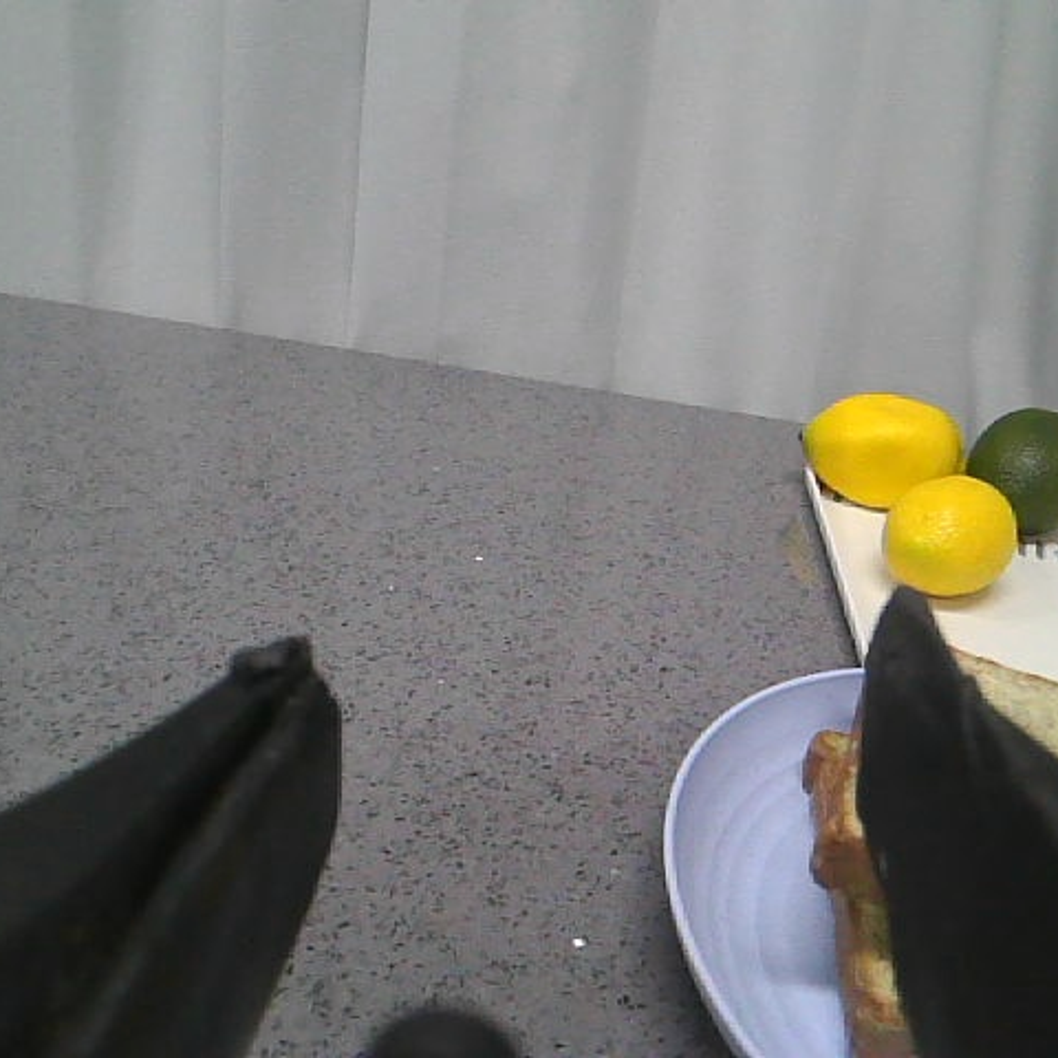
Query: From the camera's point of view, does the yellow lemon at (x=948, y=530) need to move closer or farther to get to the plate at (x=752, y=920)?
Result: closer
Query: Is the width of the yellow lemon at (x=948, y=530) larger than 30 millimetres?
Result: yes
Query: which way does the plate at (x=752, y=920) need to move to get to the yellow lemon at (x=948, y=530)? left or right?
Result: right
